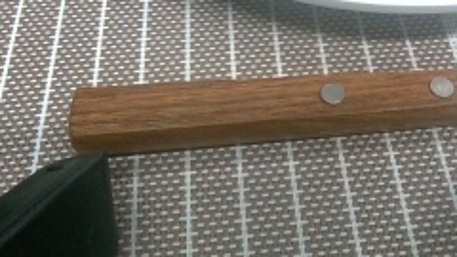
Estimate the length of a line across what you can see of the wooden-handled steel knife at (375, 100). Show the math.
True size ≈ 1.4 cm
Edge pixels: (374, 74), (377, 131)
Apparent size = √((377 - 374)² + (131 - 74)²) = 57 px
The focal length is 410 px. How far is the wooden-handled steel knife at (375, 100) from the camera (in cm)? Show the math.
Distance from the camera = focal length · true size / apparent size = 410 · 1.4 / 57 = 10.1 cm
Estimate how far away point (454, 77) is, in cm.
10.3
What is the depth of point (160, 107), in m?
0.096
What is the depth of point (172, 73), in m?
0.115
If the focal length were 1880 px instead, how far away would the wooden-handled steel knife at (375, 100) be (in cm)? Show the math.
Distance from the camera = focal length · true size / apparent size = 1880 · 1.4 / 57 = 46.2 cm
